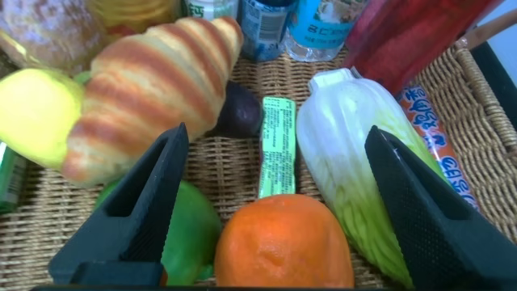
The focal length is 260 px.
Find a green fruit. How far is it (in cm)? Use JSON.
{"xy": [196, 226], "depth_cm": 14.0}
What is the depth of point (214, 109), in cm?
16.1
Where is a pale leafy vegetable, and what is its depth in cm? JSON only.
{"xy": [350, 104], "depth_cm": 17.6}
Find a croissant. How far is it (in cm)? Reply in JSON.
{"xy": [162, 69], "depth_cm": 14.0}
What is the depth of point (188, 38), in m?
0.158
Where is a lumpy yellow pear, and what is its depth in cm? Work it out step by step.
Position in the image: (40, 94)
Edge pixels: (19, 153), (50, 69)
Size in the image = √((50 - 19)² + (153 - 69)²) = 90 px
Real size ≈ 5.7 cm
Depth = focal length · real size / size in the image = 260 · 5.7 / 90 = 16.5 cm
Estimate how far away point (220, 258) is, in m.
0.129
